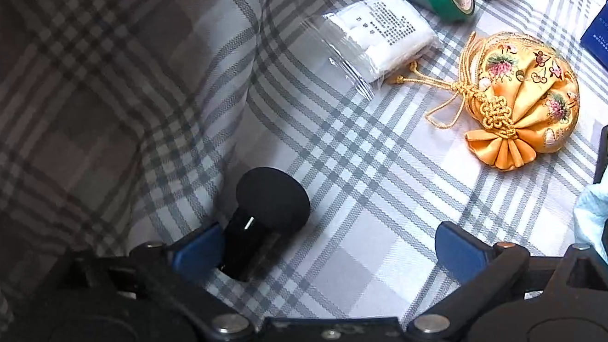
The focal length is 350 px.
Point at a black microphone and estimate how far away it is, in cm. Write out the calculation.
Location: (274, 202)
Edge pixels: (231, 217), (293, 234)
Apparent span = sqrt((293 - 231)^2 + (234 - 217)^2) = 64 px
True span ≈ 3.1 cm
Depth = focal length * true span / apparent span = 350 * 3.1 / 64 = 17.0 cm
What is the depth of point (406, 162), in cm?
19.6
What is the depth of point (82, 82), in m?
0.149
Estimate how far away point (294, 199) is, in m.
0.164
